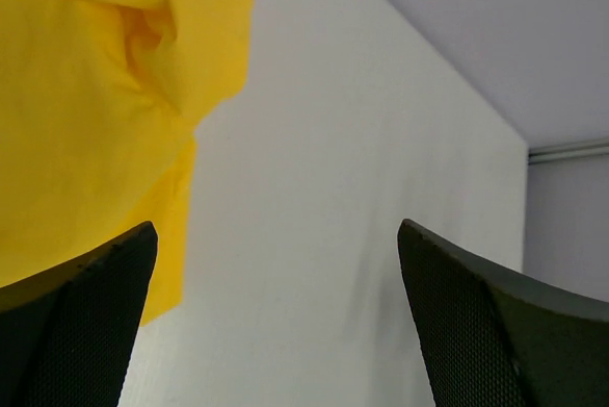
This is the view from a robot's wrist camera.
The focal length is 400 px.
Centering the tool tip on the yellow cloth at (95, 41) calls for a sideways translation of 12.2 cm to the left.
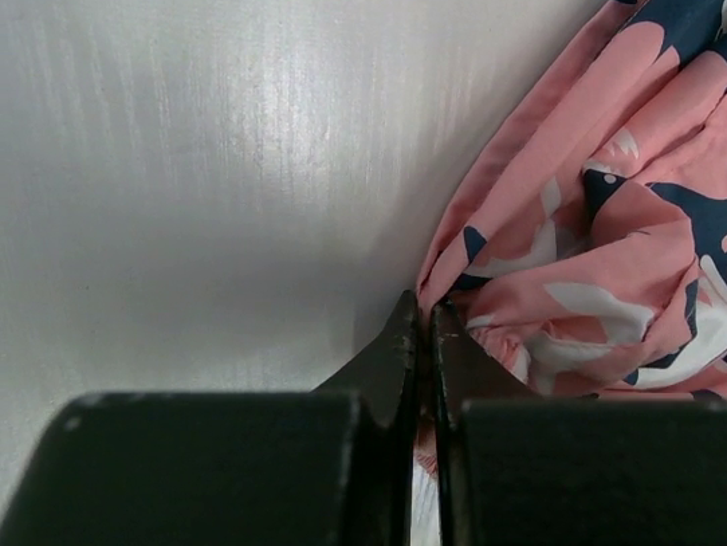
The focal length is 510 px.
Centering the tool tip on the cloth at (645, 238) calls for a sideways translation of 6.6 cm to the right.
